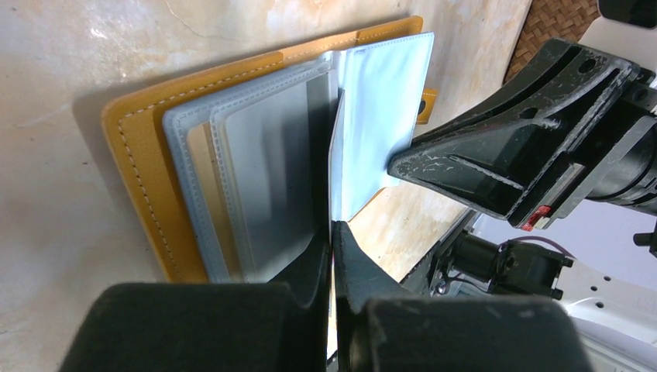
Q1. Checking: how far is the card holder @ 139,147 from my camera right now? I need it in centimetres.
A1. 8.1 centimetres or so.

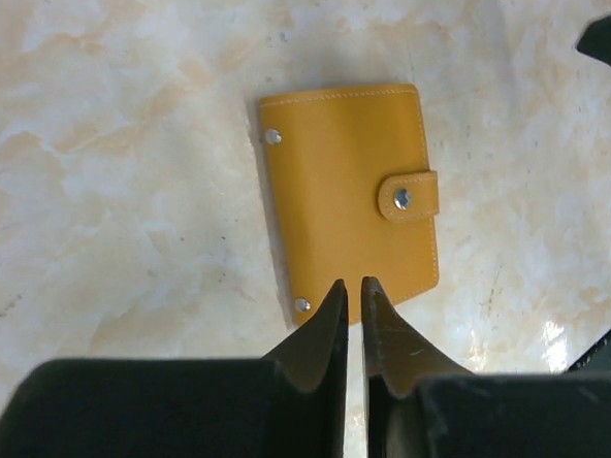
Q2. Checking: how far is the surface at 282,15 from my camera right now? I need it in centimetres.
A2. 19.1 centimetres or so.

